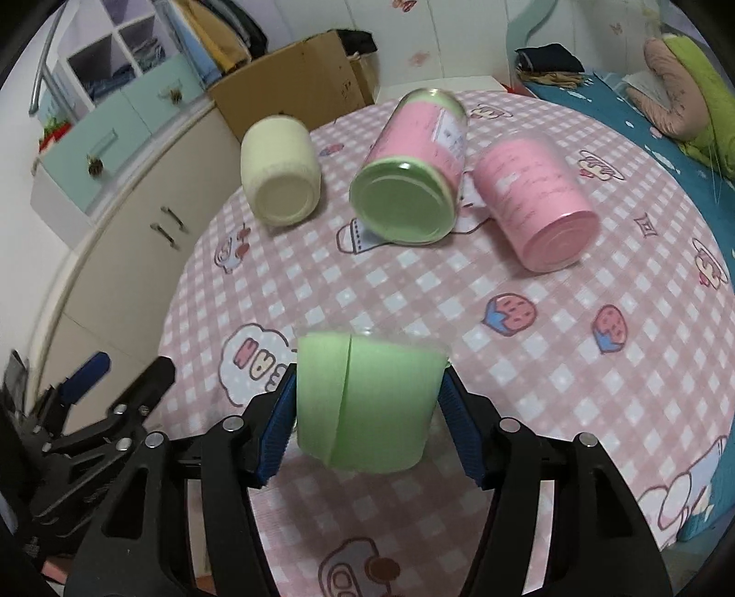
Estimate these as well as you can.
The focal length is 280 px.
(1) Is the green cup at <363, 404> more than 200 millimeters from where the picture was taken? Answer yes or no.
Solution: no
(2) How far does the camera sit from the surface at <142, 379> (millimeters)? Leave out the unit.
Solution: 109
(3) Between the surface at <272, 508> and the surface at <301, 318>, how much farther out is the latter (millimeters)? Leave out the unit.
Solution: 64
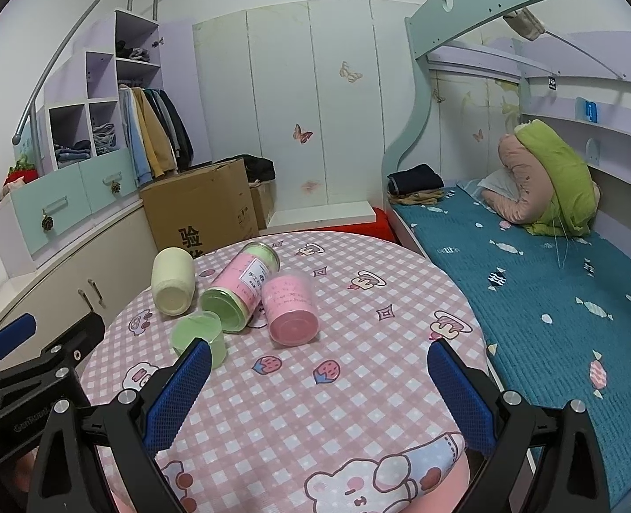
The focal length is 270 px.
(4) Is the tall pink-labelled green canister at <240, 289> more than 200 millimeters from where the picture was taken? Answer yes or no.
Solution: yes
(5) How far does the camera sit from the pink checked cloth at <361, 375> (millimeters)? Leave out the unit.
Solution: 249
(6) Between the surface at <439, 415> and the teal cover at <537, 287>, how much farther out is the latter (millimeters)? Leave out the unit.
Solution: 504
